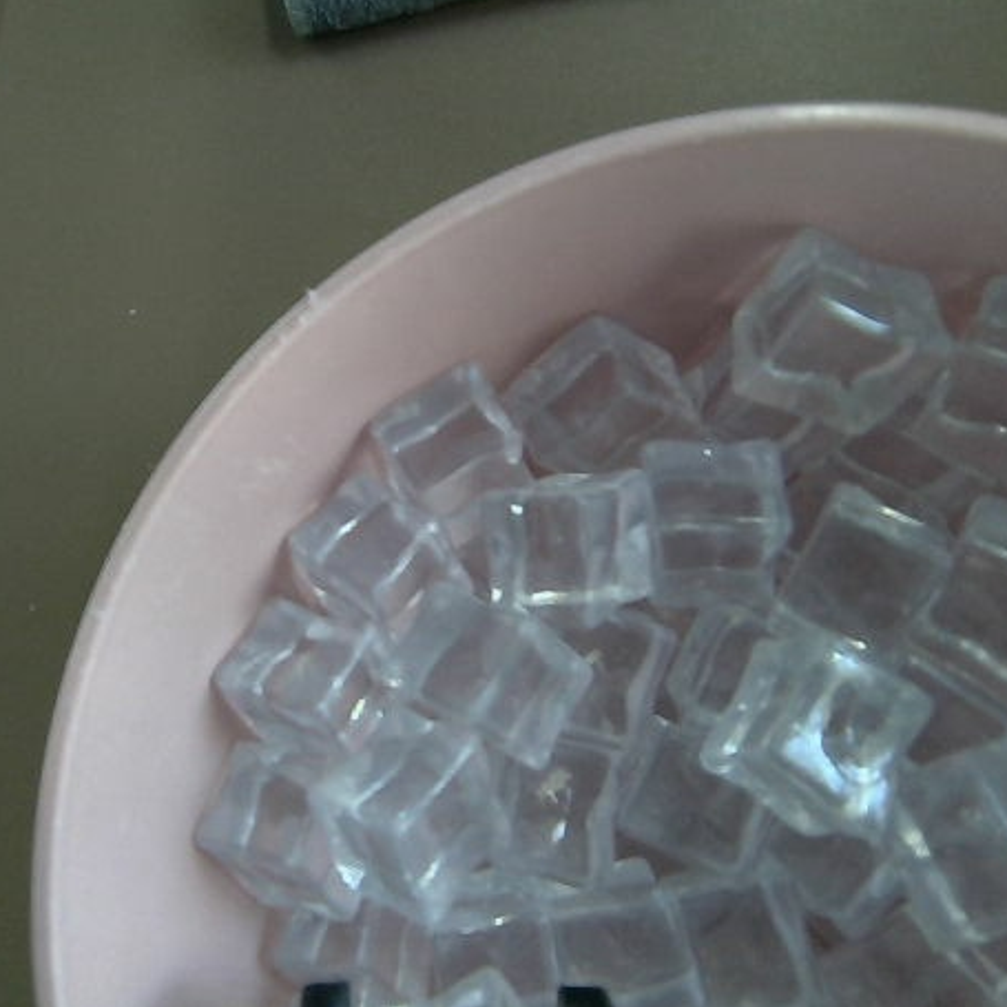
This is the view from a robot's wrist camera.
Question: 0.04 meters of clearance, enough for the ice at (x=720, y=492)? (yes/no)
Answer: Yes.

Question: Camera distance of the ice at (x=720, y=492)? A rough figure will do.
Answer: 17 centimeters.

